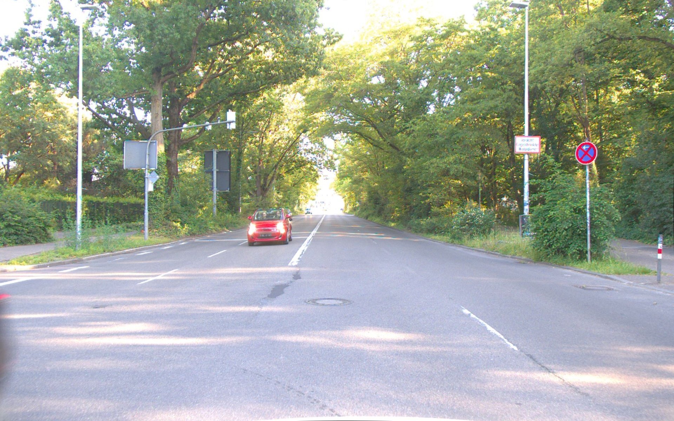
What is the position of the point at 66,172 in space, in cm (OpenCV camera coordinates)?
(-2669, -320, 5484)

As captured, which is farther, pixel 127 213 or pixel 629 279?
pixel 127 213

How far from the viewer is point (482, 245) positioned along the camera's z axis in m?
22.7

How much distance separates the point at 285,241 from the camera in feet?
85.6

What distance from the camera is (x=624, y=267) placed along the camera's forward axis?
13.8m

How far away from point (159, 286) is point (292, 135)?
5992cm

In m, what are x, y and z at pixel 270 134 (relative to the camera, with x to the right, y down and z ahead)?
(-8.48, -8.10, 66.31)

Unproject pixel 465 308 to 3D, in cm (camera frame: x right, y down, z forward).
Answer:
(187, 148, 865)

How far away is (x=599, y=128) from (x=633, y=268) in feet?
99.1

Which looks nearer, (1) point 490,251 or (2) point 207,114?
(1) point 490,251

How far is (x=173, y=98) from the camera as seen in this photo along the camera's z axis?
33.4 meters

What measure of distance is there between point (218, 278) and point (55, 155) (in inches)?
1805

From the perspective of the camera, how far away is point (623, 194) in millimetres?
27276

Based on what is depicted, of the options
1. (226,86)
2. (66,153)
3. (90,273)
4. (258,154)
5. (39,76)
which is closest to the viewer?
(90,273)

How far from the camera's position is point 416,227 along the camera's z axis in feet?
116

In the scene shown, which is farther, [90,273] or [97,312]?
[90,273]

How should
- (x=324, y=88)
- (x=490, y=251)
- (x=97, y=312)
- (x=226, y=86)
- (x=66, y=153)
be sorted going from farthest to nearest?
(x=66, y=153), (x=324, y=88), (x=226, y=86), (x=490, y=251), (x=97, y=312)

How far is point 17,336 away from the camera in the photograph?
12.2ft

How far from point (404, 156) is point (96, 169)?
3464cm

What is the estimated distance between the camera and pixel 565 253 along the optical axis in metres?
17.0

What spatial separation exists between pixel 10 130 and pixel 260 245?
28132mm

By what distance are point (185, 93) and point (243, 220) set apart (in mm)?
21502

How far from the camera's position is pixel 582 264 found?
15040 millimetres
